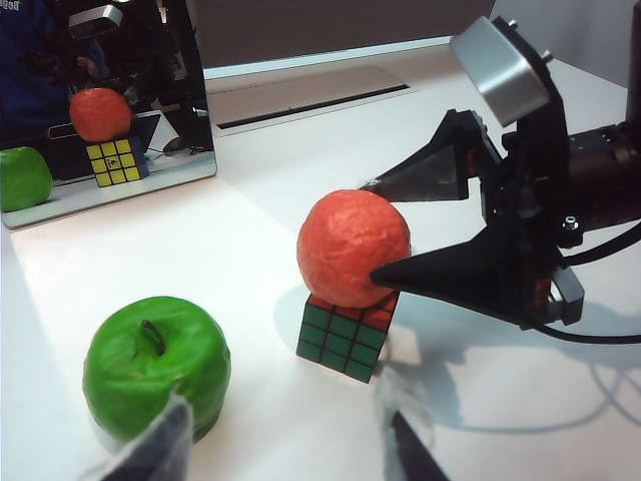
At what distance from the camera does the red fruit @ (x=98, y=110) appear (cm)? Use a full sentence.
The estimated depth of the red fruit @ (x=98, y=110) from the camera is 39.5 cm.

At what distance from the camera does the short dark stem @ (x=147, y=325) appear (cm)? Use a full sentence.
The estimated depth of the short dark stem @ (x=147, y=325) from the camera is 24.2 cm.

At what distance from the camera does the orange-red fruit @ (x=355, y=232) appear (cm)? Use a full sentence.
The estimated depth of the orange-red fruit @ (x=355, y=232) from the camera is 25.9 cm.

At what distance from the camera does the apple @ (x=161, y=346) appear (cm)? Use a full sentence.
The estimated depth of the apple @ (x=161, y=346) from the camera is 25.1 cm.

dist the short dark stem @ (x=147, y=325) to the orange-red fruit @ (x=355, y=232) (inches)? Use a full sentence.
The actual distance between the short dark stem @ (x=147, y=325) and the orange-red fruit @ (x=355, y=232) is close to 4.8 in.

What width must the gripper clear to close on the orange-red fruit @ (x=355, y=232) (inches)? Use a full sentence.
The width across the orange-red fruit @ (x=355, y=232) works out to 2.2 in.

